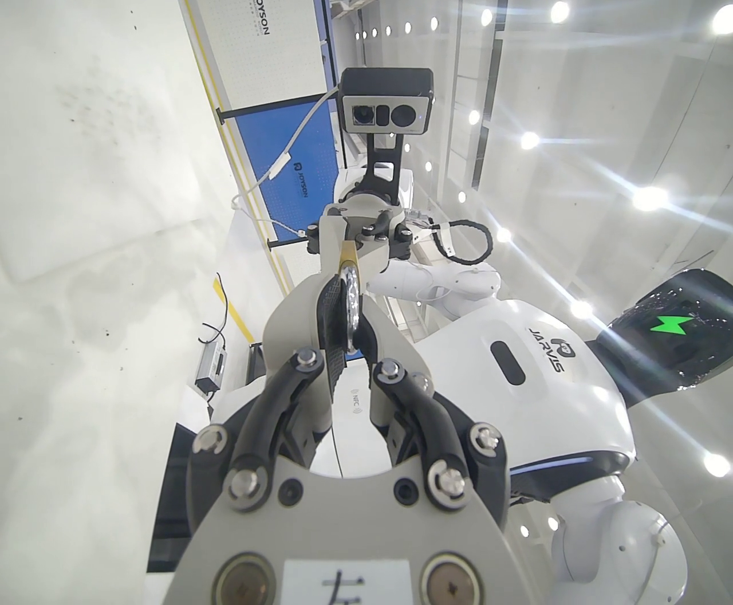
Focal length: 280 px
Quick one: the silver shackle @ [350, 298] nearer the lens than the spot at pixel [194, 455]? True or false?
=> False.
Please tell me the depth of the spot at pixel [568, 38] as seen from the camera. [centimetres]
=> Around 277.8 cm.
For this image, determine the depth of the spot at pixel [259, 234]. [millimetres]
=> The camera is 3333 mm from the spot at pixel [259, 234].
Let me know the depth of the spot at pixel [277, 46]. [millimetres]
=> It's 2170 mm away.
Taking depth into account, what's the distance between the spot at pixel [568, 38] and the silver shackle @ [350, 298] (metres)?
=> Just about 4.700 m.
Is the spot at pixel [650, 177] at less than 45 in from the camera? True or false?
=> False.
